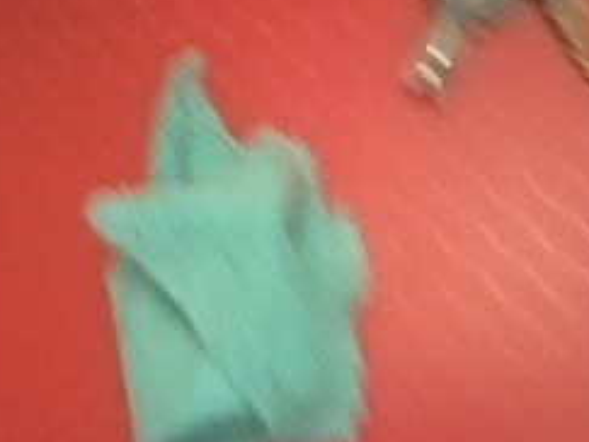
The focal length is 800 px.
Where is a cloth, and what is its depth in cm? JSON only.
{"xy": [236, 278], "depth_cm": 19.7}
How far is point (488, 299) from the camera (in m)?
0.204
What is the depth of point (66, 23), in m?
0.222
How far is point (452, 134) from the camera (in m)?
0.210
